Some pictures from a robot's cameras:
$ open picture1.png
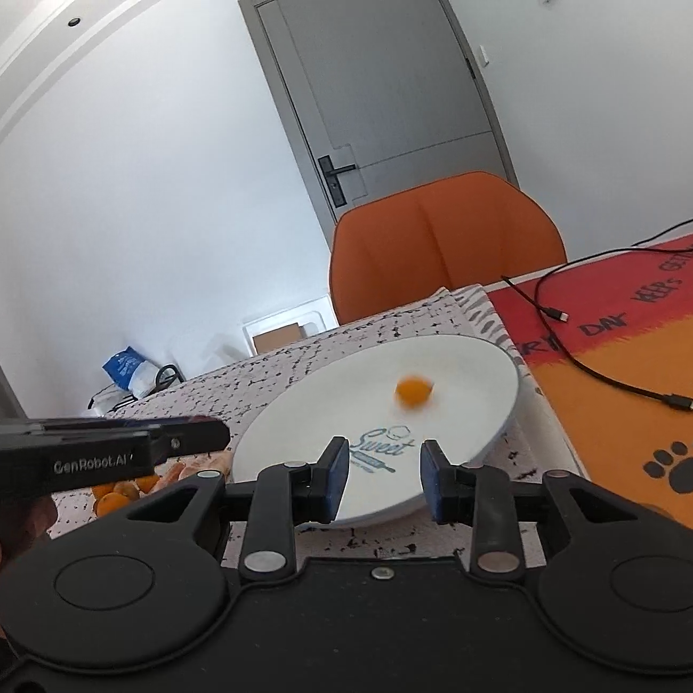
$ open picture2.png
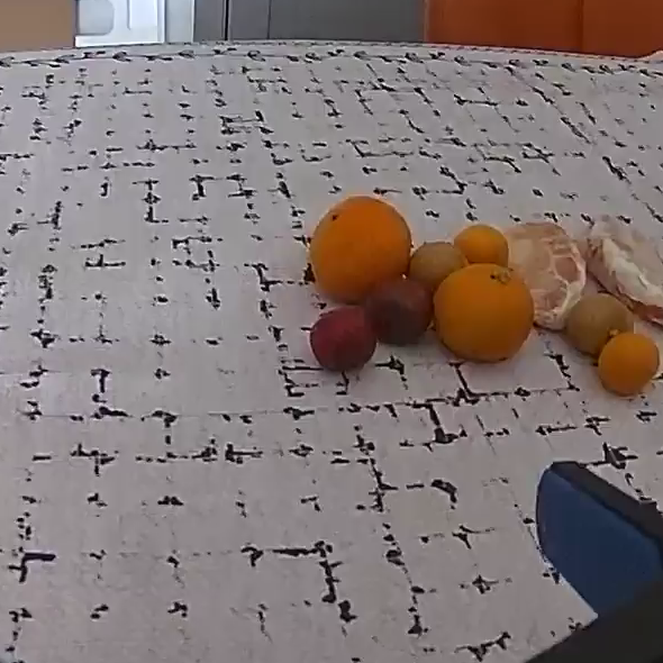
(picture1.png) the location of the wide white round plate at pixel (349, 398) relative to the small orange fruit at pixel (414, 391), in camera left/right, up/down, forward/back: 5 cm to the left, 1 cm down and 3 cm forward
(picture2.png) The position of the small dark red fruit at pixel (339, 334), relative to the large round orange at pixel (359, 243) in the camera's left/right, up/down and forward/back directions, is 1 cm to the left, 3 cm down and 3 cm back.
